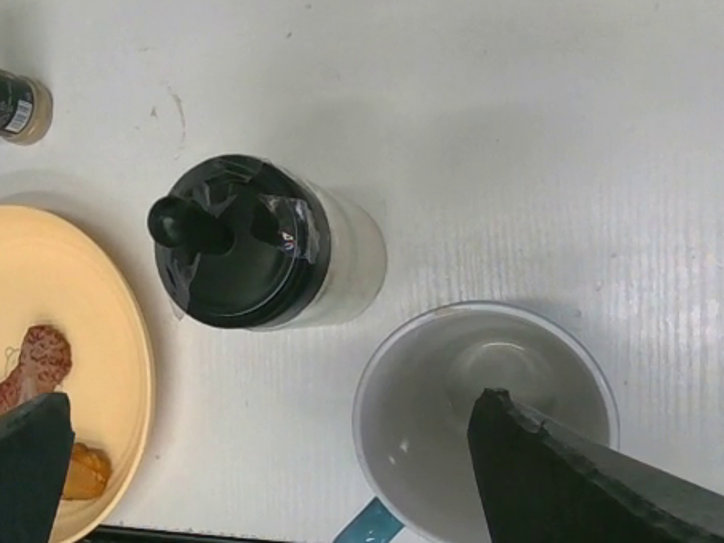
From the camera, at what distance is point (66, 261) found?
381mm

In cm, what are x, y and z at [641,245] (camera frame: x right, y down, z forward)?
(11.8, -1.0, 31.2)

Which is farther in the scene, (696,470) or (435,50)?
(435,50)

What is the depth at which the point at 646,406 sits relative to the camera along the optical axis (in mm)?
308

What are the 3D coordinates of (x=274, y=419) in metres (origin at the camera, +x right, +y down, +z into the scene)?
(-0.046, 0.077, 0.352)

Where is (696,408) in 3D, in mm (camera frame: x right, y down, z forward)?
(138, 58, 303)

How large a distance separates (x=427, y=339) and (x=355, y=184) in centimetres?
12.8

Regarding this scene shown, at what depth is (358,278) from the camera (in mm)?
297

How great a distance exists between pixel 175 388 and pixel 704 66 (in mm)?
290

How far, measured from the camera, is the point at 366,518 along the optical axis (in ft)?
0.806

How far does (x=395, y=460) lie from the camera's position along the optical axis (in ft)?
0.780

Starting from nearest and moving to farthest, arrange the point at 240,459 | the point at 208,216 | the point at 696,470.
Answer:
1. the point at 208,216
2. the point at 696,470
3. the point at 240,459

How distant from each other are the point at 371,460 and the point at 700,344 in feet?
0.518

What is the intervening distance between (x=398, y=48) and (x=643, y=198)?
0.429ft

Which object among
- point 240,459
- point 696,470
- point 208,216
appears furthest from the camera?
point 240,459

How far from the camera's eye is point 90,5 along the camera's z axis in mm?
391

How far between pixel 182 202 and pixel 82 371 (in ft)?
0.709

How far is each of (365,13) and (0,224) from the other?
236 millimetres

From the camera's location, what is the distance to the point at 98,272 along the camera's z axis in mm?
374

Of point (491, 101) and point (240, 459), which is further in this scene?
point (240, 459)

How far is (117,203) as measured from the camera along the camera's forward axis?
382mm

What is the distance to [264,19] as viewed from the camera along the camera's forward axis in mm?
363
